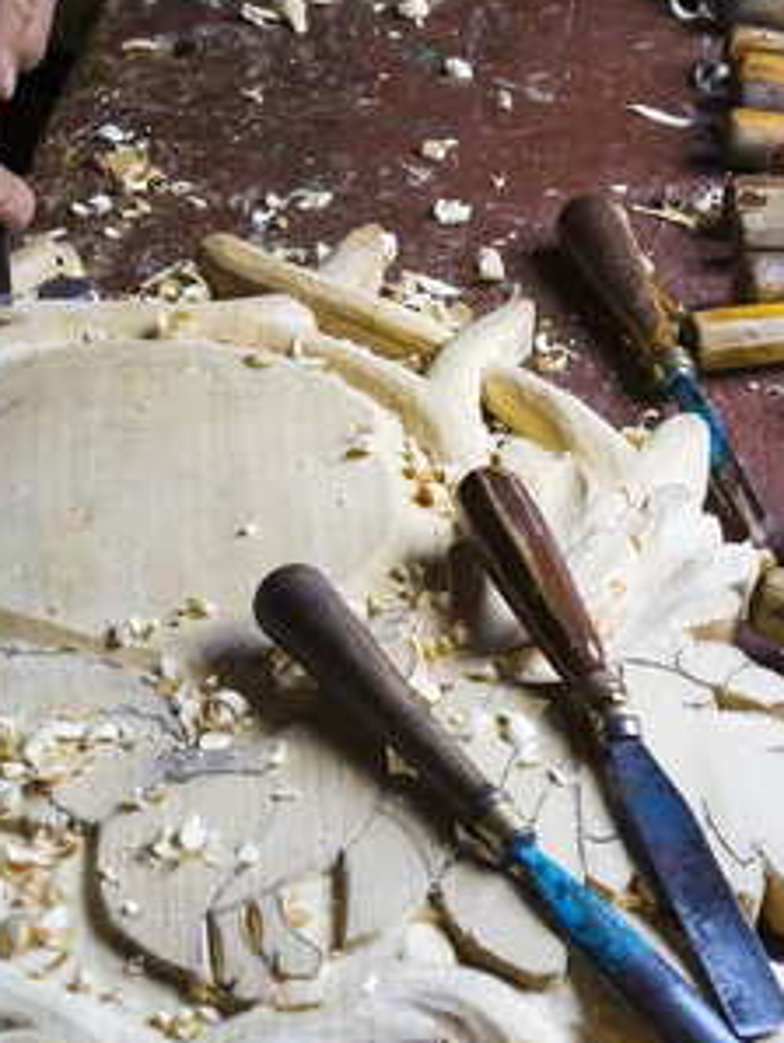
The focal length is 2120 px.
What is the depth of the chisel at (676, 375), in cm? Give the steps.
Edges: (575, 195), (748, 541)
True size ≈ 28.7 cm
Size in pixels = √((748 - 575)² + (541 - 195)²) = 387 px
Depth = focal length · true size / size in pixels = 2120 · 28.7 / 387 = 157.2 cm
